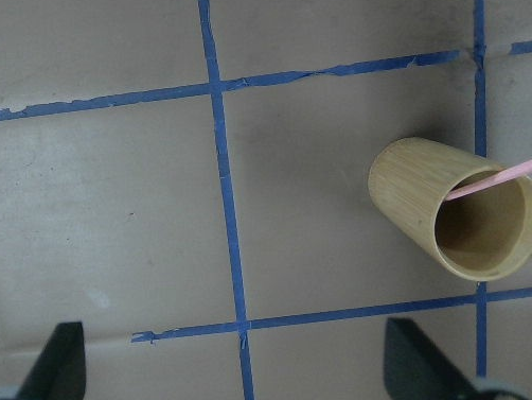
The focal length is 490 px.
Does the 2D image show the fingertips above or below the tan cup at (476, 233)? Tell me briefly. In the 2D image, the fingertips are below the tan cup at (476, 233).
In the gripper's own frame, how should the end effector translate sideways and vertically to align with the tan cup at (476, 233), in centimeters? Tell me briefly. Shift 21 centimeters to the right and 3 centimeters down.
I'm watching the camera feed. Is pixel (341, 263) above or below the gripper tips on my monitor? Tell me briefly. Pixel (341, 263) appears above the gripper tips in the shot.
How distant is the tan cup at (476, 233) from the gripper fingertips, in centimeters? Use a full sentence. From the end effector fingertips to the tan cup at (476, 233) it is 31 centimeters.
